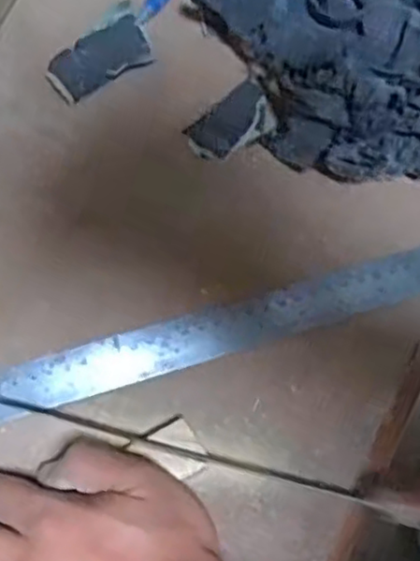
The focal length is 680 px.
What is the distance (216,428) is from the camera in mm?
376

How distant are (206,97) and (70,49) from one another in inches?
3.39

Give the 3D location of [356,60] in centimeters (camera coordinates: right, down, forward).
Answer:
(8.3, -12.3, 39.8)

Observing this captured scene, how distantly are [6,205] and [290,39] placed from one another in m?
0.191

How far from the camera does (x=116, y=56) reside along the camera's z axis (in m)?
0.422

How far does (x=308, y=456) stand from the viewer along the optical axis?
37.7 cm

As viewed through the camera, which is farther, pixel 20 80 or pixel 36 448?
pixel 20 80

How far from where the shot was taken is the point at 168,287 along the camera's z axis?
15.46 inches

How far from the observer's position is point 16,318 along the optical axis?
379mm

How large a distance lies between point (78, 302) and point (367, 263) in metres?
0.173

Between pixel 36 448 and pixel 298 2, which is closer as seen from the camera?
pixel 36 448

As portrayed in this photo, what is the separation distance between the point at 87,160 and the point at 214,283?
105 mm

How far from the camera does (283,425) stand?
0.380 m

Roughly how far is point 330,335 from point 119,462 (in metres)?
0.145

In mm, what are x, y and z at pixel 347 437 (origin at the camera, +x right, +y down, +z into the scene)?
(79, 90, 386)

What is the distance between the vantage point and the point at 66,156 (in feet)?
1.339

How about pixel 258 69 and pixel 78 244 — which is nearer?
pixel 78 244

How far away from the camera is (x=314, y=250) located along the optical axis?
1.361 ft

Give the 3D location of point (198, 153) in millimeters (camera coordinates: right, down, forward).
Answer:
(-7, -76, 417)

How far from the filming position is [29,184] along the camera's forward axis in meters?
0.400

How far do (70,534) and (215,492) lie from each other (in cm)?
8.7
